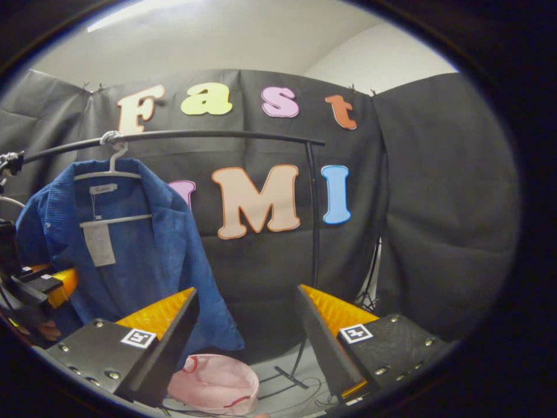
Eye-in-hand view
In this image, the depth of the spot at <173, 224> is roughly 284mm.
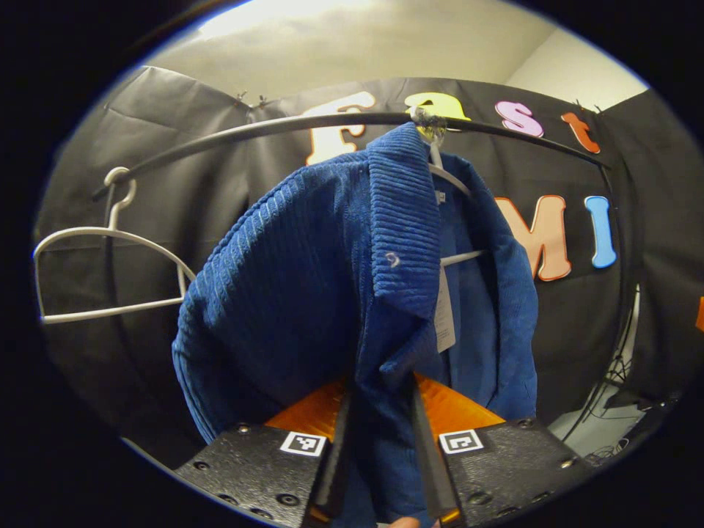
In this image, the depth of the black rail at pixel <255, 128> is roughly 167mm.
